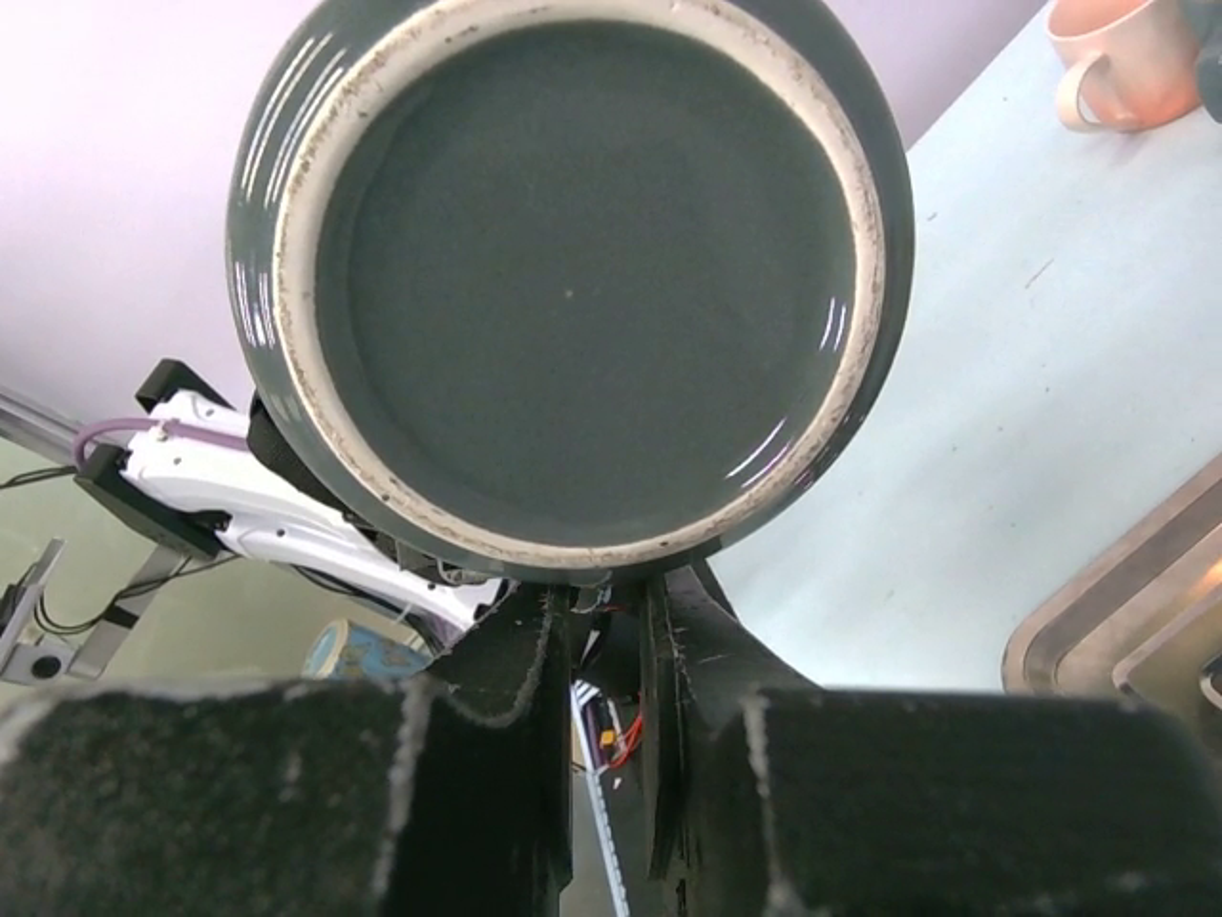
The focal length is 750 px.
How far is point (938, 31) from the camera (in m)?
0.684
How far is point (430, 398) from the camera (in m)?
0.091
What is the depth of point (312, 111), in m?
0.075
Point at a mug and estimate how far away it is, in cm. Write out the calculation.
Pixel: (569, 256)
Edge pixels: (230, 292), (907, 292)
Span in the image = 907 - 230 = 677 px
Real span ≈ 8.1 cm
Distance = focal length × real span / span in the image = 750 × 8.1 / 677 = 9.0 cm
